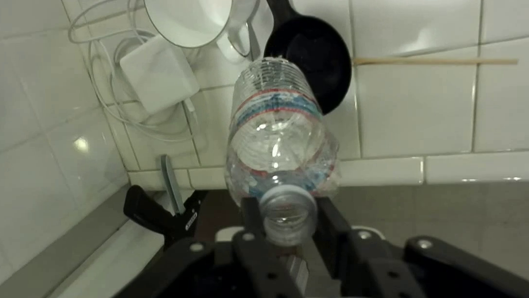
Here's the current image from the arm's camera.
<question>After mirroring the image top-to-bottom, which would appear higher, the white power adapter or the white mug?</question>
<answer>the white power adapter</answer>
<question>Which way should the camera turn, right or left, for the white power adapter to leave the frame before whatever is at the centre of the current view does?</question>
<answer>right</answer>
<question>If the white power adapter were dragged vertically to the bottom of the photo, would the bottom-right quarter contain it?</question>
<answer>no</answer>
